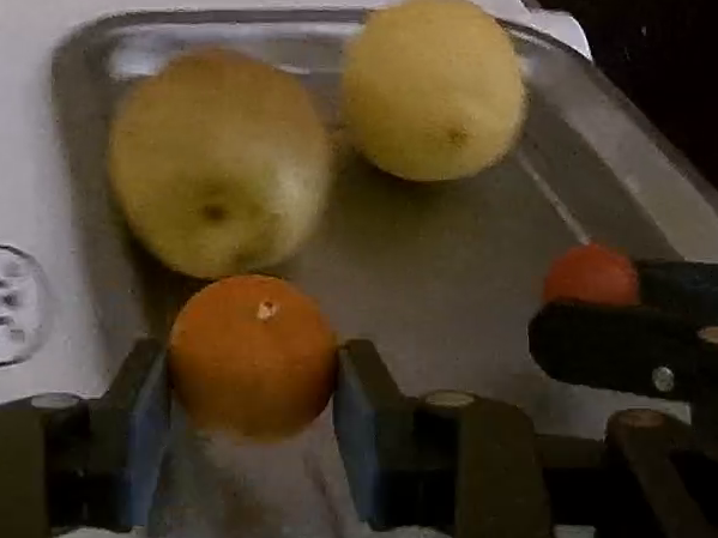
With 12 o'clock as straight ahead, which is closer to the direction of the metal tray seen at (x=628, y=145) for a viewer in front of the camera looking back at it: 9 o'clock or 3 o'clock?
9 o'clock
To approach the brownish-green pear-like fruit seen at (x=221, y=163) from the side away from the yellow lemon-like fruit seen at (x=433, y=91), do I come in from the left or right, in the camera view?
left
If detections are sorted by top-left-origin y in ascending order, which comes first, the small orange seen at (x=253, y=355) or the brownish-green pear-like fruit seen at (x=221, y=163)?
the brownish-green pear-like fruit
